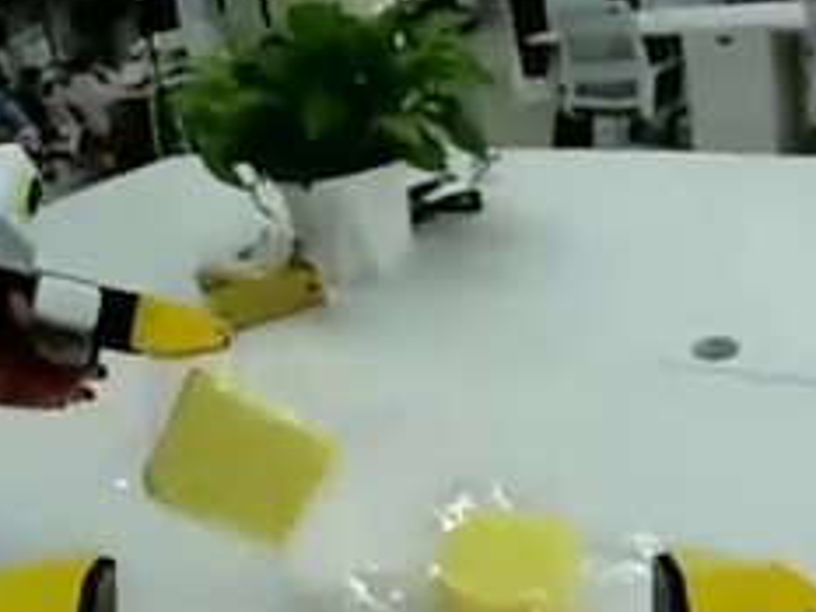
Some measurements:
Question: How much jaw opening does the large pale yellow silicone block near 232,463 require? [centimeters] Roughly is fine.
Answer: Best guess: 8 centimeters.

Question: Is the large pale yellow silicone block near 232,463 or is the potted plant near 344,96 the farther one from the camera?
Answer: The potted plant lies farther out.

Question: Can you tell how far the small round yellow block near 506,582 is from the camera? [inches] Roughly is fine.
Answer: I'd estimate 13 inches.

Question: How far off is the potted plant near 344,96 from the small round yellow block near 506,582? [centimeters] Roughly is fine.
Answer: I get 56 centimeters.

